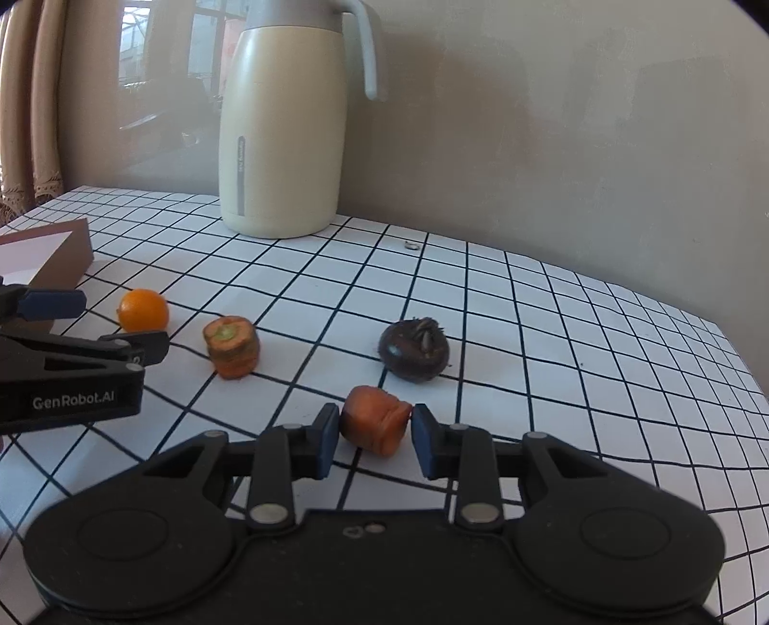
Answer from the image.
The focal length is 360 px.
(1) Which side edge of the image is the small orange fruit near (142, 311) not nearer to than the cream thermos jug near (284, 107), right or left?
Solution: Right
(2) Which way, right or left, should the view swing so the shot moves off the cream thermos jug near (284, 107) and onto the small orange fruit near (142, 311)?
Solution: Left
